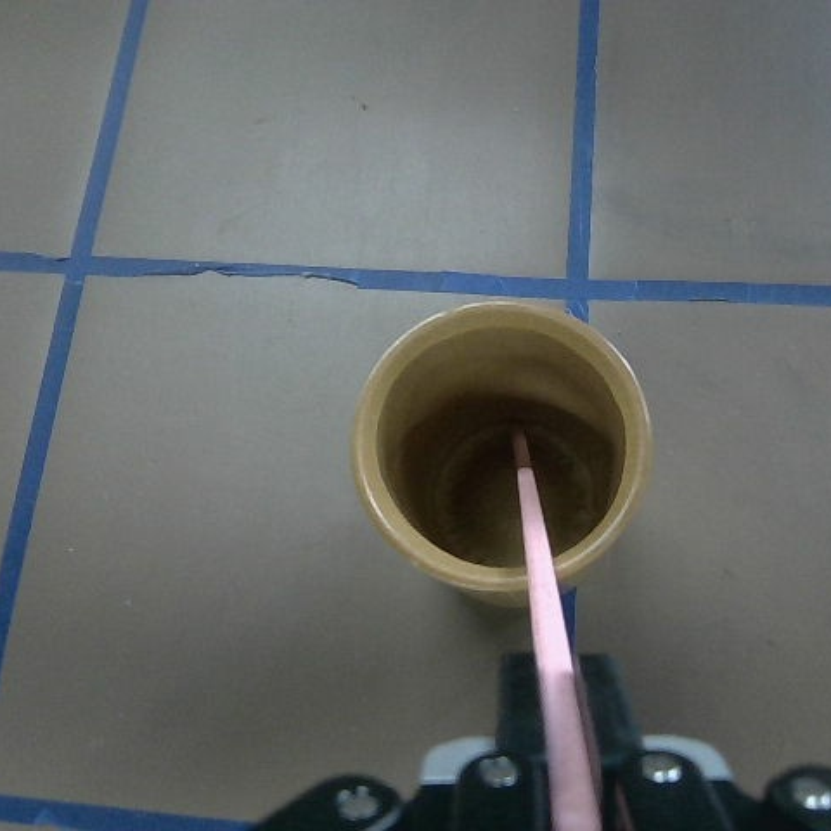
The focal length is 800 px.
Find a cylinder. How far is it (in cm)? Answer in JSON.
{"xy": [483, 371], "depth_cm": 25.6}
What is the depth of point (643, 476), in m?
0.22
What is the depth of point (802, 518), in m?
0.33
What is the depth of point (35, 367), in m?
0.37
